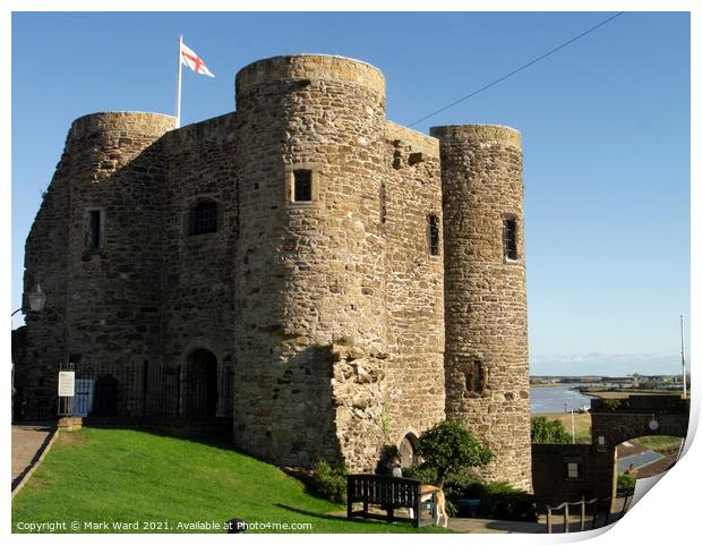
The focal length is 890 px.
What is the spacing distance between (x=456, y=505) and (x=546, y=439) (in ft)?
81.1

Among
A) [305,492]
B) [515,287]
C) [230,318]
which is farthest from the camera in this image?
[515,287]

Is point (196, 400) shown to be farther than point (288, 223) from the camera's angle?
Yes

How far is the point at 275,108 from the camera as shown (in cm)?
2091

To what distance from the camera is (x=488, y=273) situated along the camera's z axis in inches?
1049

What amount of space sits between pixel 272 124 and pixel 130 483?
9.10 meters

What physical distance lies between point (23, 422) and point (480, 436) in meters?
12.6

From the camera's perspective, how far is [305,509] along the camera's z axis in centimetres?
1712

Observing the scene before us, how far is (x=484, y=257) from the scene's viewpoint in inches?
1048

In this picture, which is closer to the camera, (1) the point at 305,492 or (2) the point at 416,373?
(1) the point at 305,492

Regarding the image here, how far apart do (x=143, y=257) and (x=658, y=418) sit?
50.8 ft

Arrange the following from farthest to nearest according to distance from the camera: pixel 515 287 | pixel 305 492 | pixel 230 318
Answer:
pixel 515 287
pixel 230 318
pixel 305 492

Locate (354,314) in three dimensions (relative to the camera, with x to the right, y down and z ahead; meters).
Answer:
(0.09, 0.96, 20.41)

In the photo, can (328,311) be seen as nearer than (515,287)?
Yes

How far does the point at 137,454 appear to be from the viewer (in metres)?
17.7

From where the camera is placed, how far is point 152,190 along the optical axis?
25.0 meters

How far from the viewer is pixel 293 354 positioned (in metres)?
19.8

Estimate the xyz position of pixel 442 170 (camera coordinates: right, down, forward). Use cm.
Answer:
(276, -308, 2688)

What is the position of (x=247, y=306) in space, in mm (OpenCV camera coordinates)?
(-2423, 794, 20781)

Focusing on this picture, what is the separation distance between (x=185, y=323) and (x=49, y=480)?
31.6 ft

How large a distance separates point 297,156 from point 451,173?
7.57 meters

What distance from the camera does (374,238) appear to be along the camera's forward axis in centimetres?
2134

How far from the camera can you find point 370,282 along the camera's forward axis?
826 inches
